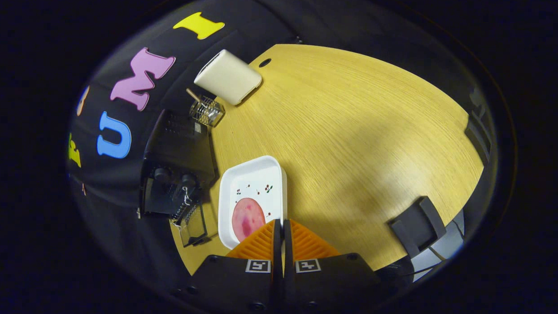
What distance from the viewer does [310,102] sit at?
0.861 ft

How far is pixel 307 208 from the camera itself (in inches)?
7.66

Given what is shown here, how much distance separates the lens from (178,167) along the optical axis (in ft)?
0.860

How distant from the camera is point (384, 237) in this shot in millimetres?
117

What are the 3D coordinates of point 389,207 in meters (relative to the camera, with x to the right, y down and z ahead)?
(0.132, 0.069, 0.130)

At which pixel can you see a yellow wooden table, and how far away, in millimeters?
(352,128), 197 millimeters

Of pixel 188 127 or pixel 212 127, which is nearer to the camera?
pixel 188 127

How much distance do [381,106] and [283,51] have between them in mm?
457

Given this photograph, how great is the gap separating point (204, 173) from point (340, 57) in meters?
0.462

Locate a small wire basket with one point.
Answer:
(207, 111)

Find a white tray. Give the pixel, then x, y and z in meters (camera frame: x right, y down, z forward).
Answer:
(252, 185), at (-0.041, 0.049, 0.221)

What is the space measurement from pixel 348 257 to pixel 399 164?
150 millimetres

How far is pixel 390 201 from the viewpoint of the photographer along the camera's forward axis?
13.2 cm

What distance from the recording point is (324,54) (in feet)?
0.946

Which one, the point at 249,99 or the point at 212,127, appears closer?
the point at 249,99

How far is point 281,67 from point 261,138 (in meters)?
0.281

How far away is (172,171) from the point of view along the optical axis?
10.03 inches

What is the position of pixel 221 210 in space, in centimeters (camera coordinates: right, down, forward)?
(-9.9, 10.4, 22.5)

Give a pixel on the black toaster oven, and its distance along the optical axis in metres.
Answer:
(177,173), 0.267 metres

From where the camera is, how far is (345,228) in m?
0.152

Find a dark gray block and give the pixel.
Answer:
[417, 225]

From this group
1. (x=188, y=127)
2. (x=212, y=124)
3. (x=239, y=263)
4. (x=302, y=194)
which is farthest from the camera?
(x=212, y=124)
